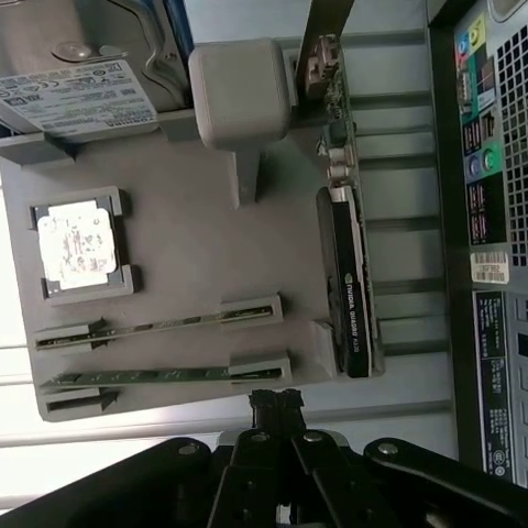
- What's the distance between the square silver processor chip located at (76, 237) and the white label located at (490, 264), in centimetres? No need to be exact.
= 24
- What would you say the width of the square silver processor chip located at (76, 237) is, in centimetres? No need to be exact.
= 4
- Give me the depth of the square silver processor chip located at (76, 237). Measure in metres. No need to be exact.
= 0.25
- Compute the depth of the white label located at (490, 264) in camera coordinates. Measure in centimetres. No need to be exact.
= 24
